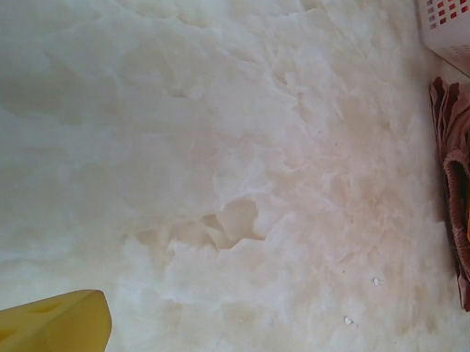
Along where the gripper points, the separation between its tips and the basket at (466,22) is 38.3 cm.
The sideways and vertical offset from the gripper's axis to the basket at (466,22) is 20.1 cm right and 5.0 cm up.
